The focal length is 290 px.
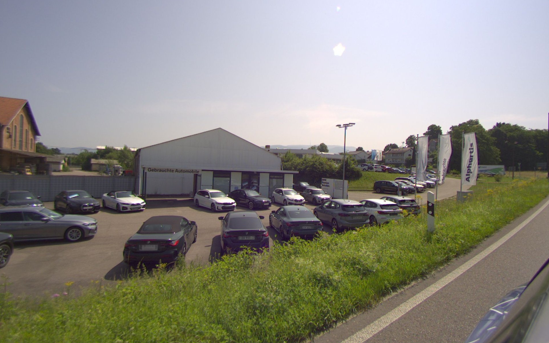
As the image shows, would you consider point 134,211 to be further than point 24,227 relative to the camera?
Yes

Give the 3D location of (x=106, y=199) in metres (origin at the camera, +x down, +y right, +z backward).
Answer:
(2.07, -12.83, -21.68)

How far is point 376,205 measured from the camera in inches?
662

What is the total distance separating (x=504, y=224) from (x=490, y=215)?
45 cm

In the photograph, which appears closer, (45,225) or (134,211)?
(45,225)

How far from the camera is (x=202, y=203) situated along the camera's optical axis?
75.1 feet

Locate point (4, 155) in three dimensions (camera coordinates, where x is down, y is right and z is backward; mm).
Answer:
(-2692, -46565, -48464)

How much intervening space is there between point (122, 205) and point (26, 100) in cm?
5446

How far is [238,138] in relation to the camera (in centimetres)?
3496

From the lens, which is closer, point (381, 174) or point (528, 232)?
point (528, 232)

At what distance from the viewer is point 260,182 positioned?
29140 mm

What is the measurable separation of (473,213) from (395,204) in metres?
8.11

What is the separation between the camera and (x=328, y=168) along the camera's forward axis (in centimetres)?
4755

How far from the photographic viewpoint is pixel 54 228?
11859mm

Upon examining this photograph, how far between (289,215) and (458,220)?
7.22 metres

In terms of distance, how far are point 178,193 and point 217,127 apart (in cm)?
858

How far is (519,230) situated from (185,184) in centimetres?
2972

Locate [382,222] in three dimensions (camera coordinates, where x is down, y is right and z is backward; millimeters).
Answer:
(2776, 6033, -16125)

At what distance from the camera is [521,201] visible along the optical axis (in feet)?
37.9

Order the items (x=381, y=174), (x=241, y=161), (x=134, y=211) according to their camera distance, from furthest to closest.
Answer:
(x=381, y=174)
(x=241, y=161)
(x=134, y=211)

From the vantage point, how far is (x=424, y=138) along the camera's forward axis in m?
22.9

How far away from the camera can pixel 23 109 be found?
56.0 m

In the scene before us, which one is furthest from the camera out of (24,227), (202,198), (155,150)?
(155,150)
